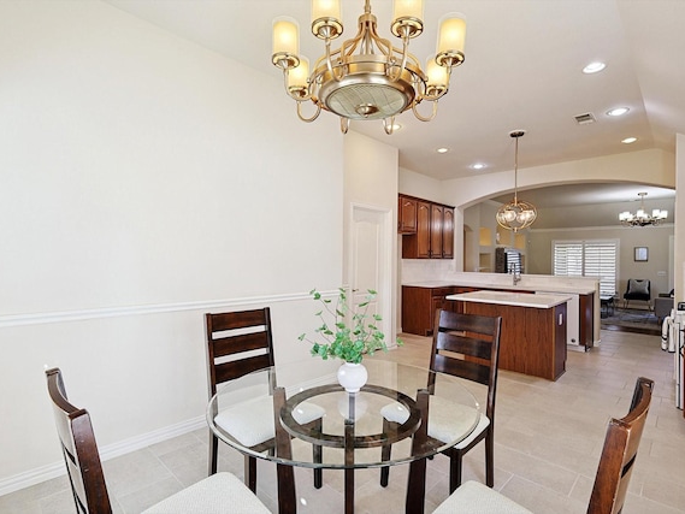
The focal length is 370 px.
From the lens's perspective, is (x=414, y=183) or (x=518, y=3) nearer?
(x=518, y=3)

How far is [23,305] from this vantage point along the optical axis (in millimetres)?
2167

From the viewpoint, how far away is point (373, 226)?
17.1ft

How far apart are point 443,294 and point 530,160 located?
8.55ft

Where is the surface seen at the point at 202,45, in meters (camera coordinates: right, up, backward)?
(-1.08, 1.64, -2.86)

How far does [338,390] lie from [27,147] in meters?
2.27

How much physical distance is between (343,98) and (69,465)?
5.64 feet

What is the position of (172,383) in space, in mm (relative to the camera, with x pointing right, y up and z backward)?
(-1253, -936, -2742)

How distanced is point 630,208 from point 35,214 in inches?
485

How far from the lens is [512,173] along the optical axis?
21.1 ft

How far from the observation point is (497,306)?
428cm

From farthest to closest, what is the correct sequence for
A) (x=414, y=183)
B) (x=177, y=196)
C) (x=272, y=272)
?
(x=414, y=183) > (x=272, y=272) > (x=177, y=196)

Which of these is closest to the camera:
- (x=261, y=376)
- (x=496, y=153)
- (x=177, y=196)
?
(x=261, y=376)

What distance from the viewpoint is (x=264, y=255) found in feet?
10.8

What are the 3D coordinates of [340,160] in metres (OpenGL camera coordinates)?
(-0.02, 1.04, -3.97)

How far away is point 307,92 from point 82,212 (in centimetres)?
161

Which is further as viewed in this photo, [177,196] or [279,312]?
[279,312]

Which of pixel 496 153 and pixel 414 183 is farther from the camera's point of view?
pixel 414 183

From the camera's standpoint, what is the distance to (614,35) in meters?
2.59

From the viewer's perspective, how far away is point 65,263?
2.29 meters

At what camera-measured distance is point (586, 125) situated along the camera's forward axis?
14.1 ft

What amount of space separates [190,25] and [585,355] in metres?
5.88

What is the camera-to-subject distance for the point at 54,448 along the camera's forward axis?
225 centimetres
